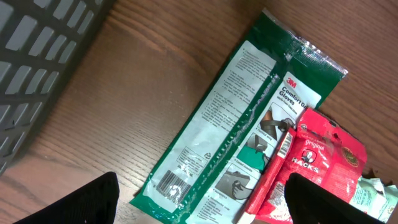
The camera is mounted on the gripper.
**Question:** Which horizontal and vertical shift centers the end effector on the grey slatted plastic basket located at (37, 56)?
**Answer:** left: 13.6 cm, up: 4.0 cm

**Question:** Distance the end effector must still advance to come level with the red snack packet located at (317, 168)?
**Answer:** 12.2 cm

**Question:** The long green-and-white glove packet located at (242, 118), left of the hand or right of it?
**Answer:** right

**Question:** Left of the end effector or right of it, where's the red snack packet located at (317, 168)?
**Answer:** right

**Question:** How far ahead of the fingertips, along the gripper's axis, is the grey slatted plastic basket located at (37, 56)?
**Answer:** 9.9 cm

